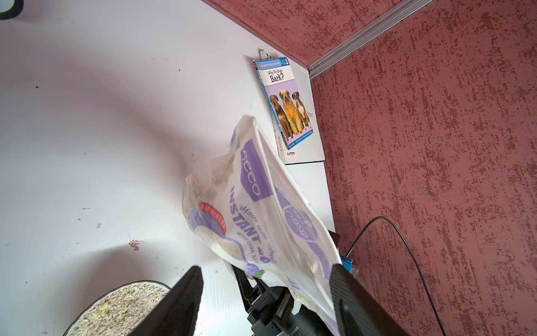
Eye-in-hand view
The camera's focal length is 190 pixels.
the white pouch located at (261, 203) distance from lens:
5 inches.
